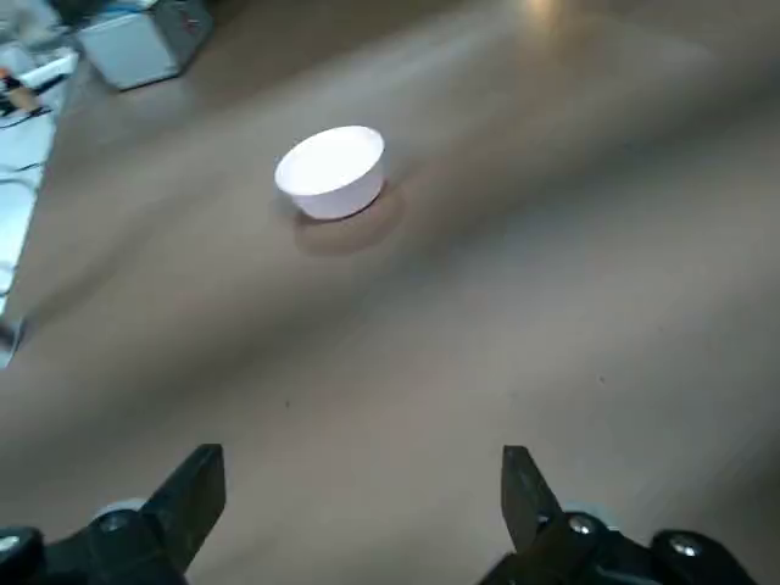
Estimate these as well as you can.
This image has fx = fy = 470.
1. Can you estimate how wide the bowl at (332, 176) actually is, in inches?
Roughly 4.6 in.
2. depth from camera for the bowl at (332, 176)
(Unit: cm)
Roughly 50.8 cm.
